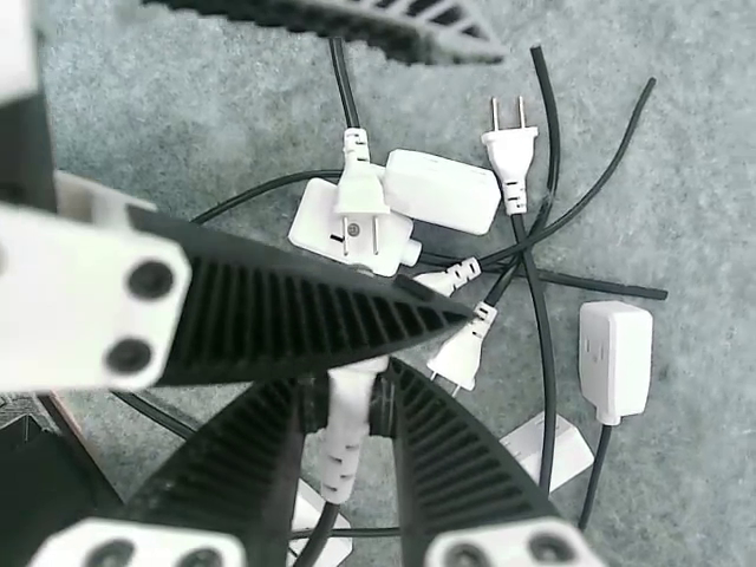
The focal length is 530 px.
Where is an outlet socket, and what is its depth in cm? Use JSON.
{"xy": [614, 343], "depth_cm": 23.5}
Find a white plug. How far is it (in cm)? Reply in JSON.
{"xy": [347, 430], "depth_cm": 12.8}
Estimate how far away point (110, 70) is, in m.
0.23
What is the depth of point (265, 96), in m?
0.24
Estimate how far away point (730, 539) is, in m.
0.28
